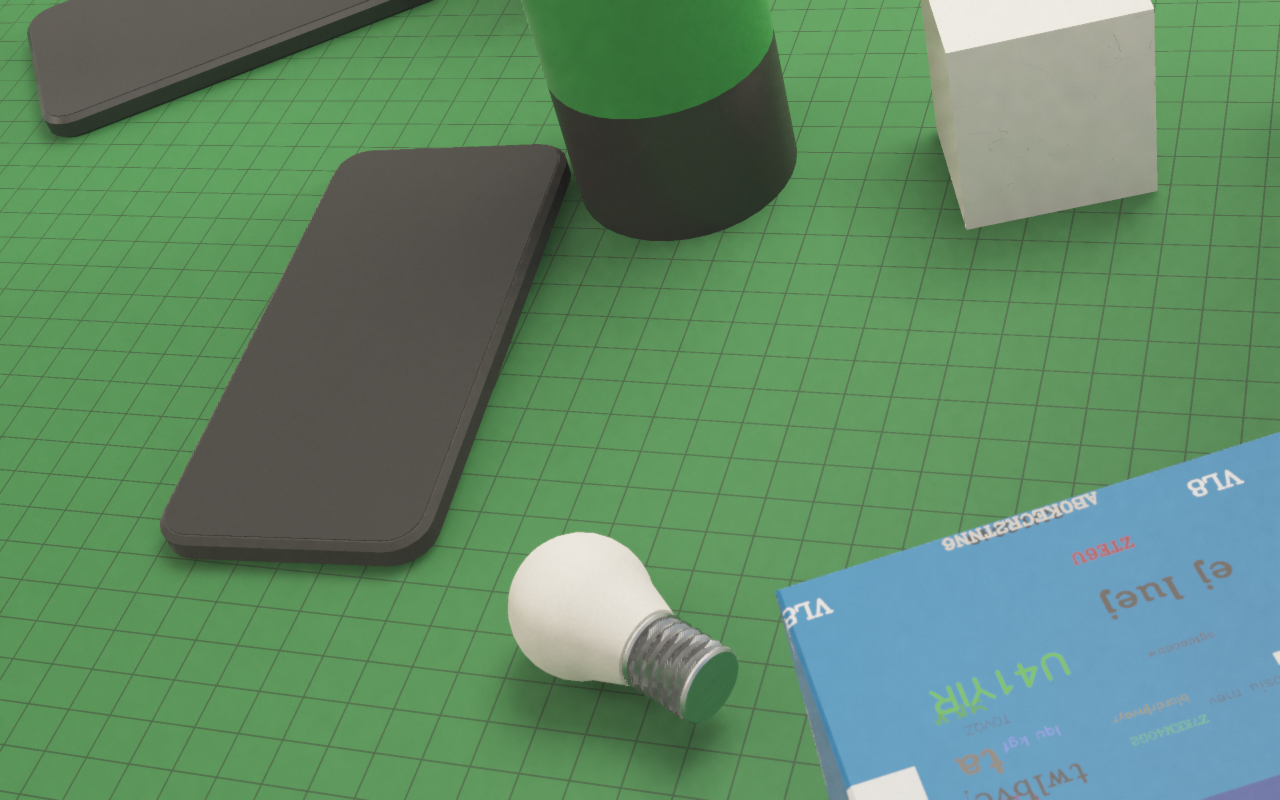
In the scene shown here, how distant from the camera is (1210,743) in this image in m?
0.263

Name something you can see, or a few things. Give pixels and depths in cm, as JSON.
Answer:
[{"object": "block", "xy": [1043, 102], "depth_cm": 42.4}, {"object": "phone", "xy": [372, 361], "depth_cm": 45.0}]

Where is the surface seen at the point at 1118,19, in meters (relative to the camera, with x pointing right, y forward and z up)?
(0.108, 0.409, 0.086)

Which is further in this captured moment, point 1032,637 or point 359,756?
point 359,756

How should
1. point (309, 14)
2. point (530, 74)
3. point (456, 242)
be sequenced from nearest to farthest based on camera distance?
point (456, 242) < point (530, 74) < point (309, 14)

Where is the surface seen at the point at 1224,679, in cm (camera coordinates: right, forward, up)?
(8.7, 27.0, -4.2)

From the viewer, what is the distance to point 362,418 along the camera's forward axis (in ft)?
1.432

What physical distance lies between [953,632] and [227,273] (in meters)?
0.281

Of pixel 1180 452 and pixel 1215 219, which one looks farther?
pixel 1215 219

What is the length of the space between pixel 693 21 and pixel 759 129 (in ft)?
0.136

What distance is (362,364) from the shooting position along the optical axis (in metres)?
0.450

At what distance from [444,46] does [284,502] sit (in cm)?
19.3

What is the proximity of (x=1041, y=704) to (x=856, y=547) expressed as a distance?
11.4 centimetres

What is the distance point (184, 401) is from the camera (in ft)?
1.536

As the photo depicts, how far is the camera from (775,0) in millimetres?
539

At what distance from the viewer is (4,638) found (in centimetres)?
42.2

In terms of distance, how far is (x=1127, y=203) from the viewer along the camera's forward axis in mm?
444

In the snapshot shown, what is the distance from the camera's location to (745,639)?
37.6 centimetres
